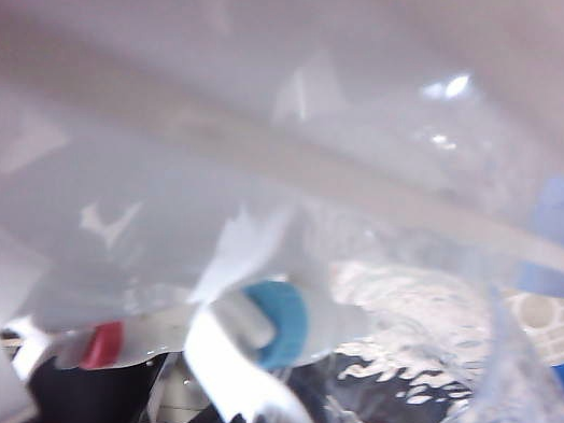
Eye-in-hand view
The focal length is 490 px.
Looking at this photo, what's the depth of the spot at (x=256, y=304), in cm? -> ~12.8 cm
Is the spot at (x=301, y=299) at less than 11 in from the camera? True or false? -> true
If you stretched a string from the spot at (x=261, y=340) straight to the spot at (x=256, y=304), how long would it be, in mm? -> ~10 mm
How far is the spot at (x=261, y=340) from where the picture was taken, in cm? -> ~12.3 cm
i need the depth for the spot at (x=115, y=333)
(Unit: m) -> ~0.202 m
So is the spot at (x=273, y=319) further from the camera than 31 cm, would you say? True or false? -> false
